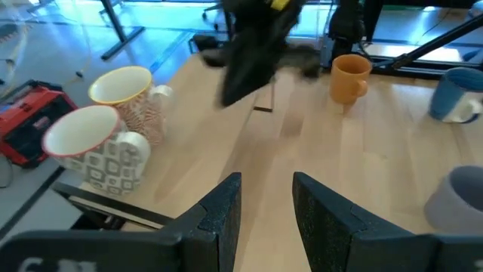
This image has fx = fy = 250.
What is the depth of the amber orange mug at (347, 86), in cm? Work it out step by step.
Actual span ≈ 12.7 cm
Edge pixels: (345, 104), (353, 54)
Apparent span = √((353 - 345)² + (104 - 54)²) = 51 px
Distance = focal length · actual span / apparent span = 250 · 12.7 / 51 = 62.3 cm
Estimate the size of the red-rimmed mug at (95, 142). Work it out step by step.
Actual span ≈ 11.9 cm
Edge pixels: (63, 117), (140, 177)
Apparent span = √((140 - 63)² + (177 - 117)²) = 98 px
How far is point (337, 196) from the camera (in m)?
0.079
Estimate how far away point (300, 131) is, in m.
0.597
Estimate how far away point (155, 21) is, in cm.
303.8
